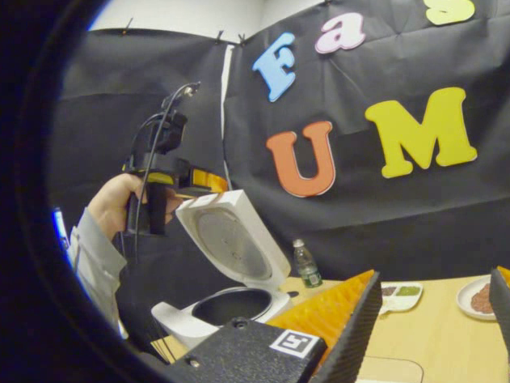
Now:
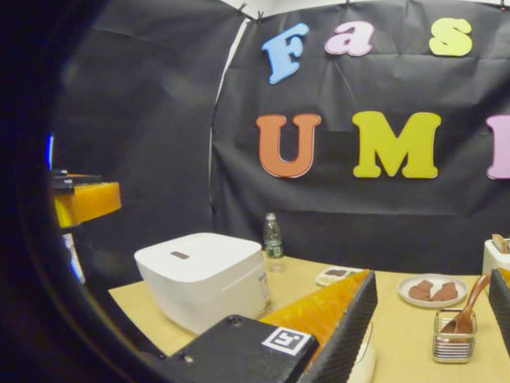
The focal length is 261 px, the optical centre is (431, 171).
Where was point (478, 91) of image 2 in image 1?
[497, 53]
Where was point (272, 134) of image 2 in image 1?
[286, 154]
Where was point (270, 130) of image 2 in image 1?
[283, 150]
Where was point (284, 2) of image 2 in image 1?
[266, 21]
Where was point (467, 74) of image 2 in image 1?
[479, 37]
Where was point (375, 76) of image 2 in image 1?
[378, 63]
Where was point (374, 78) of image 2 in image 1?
[378, 66]
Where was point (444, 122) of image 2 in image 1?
[470, 94]
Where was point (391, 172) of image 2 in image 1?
[424, 163]
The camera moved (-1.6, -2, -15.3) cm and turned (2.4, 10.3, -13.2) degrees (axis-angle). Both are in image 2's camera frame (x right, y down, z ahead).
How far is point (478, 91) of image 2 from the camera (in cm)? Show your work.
Same point in image 1: (497, 53)
Lens distortion: too large to triangulate
Estimated depth ≈ 107.8 cm
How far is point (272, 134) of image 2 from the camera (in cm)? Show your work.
Same point in image 1: (286, 154)
Lens distortion: too large to triangulate
Estimated depth ≈ 94.4 cm
